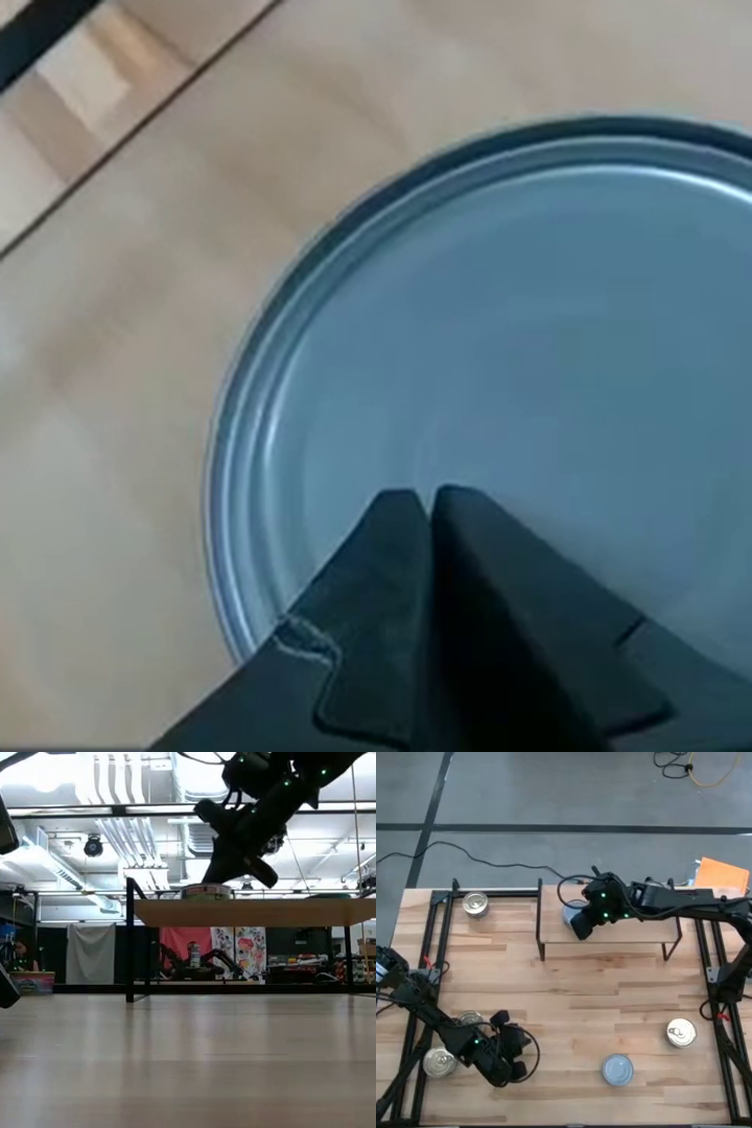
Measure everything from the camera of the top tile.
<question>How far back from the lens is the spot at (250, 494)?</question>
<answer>Estimated at 5.4 inches.</answer>
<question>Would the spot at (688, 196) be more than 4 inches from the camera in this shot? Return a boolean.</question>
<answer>true</answer>
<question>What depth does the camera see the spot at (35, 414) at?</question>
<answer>The depth is 13.2 inches.</answer>
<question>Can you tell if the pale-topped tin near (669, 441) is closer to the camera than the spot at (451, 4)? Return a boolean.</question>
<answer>true</answer>
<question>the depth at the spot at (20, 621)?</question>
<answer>Around 12.2 inches.</answer>
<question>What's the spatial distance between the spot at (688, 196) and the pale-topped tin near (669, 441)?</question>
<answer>Looks like 1.3 inches.</answer>
